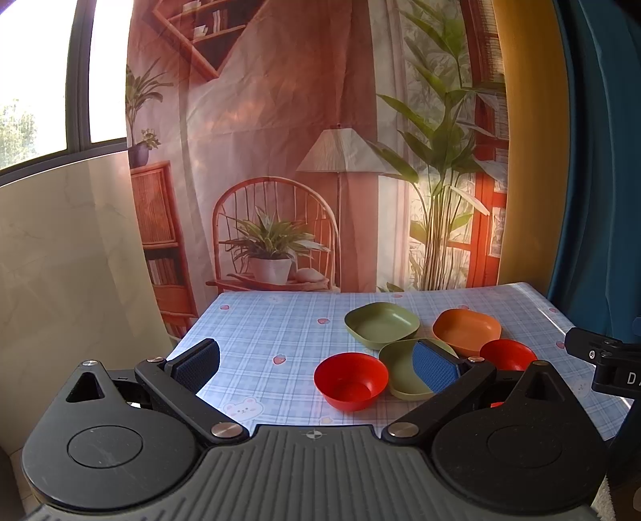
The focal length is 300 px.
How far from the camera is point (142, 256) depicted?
107.8 cm

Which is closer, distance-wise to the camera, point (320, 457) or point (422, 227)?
point (320, 457)

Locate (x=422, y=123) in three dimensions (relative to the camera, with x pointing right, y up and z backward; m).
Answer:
(0.289, 0.389, -0.701)

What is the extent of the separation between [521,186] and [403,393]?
73.8 centimetres

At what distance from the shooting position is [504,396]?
0.080 meters

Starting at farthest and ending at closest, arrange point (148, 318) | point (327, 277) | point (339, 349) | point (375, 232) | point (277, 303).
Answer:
point (148, 318)
point (327, 277)
point (375, 232)
point (277, 303)
point (339, 349)

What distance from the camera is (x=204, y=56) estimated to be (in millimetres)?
714

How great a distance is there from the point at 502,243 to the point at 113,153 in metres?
1.434

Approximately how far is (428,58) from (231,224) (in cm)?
77.4

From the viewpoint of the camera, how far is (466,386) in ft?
0.249

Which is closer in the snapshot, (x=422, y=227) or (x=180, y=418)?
(x=180, y=418)

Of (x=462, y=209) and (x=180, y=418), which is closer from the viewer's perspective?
(x=180, y=418)

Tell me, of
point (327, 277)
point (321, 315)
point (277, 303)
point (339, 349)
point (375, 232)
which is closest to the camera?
point (339, 349)

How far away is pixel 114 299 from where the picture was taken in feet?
3.567

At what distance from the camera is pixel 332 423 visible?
0.416 metres

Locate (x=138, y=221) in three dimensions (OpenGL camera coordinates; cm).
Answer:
(-66.5, 17.9, -98.7)

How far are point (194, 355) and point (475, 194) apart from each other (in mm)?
843

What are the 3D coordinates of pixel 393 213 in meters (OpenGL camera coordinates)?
(0.222, 0.156, -0.818)

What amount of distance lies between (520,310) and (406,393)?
431mm

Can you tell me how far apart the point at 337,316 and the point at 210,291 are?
1.781 ft

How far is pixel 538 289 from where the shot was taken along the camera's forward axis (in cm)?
84.7

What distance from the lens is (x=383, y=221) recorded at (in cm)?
83.3

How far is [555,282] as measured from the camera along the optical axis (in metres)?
0.767
